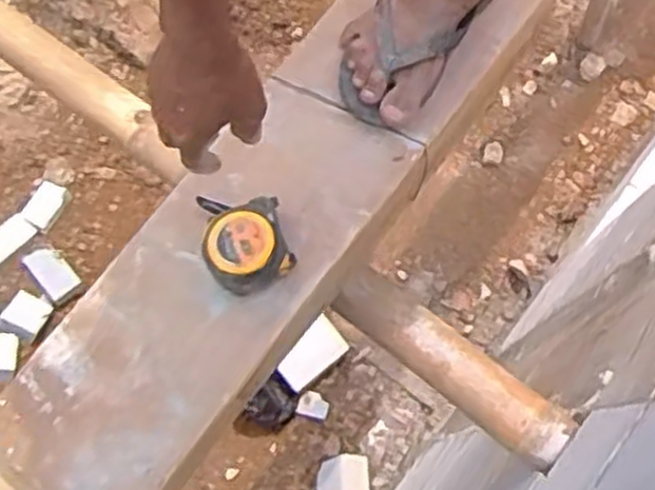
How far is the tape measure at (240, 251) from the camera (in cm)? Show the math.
Edges: (202, 257), (296, 257)
True size ≈ 8.7 cm
Apparent size = 296 − 202 = 94 px
Focal length ≈ 800 px
Depth = focal length × true size / apparent size = 800 × 8.7 / 94 = 74.0 cm
